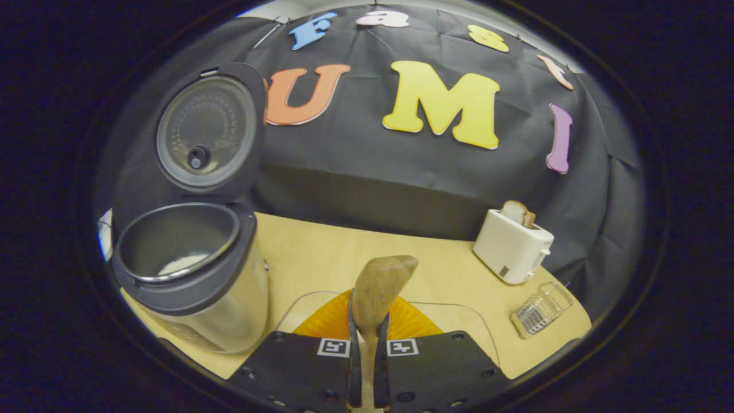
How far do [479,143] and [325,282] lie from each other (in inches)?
23.01

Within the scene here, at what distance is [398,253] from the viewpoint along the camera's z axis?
1.577 ft

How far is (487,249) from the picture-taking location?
470 mm

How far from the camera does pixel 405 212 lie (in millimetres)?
589

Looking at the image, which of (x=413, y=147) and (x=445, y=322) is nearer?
(x=445, y=322)

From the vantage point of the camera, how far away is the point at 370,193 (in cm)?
58.1

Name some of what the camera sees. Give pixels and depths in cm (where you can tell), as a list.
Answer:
- white toaster (512,246): 36.3 cm
- wooden spoon (378,287): 9.9 cm
- rice cooker (192,275)

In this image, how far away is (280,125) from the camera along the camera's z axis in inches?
21.15

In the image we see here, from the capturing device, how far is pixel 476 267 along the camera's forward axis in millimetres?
443

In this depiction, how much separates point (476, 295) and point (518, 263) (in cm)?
14.8

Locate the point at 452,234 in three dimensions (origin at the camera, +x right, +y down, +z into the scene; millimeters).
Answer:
(308, 39, 597)

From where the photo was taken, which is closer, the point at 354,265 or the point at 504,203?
the point at 354,265

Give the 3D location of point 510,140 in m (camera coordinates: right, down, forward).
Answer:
(0.458, -0.293, 0.394)

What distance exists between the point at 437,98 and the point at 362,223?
0.535 meters

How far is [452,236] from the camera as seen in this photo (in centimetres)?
60.1

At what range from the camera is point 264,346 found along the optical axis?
56 millimetres

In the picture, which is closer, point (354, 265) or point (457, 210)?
point (354, 265)

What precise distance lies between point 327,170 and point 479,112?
0.535m
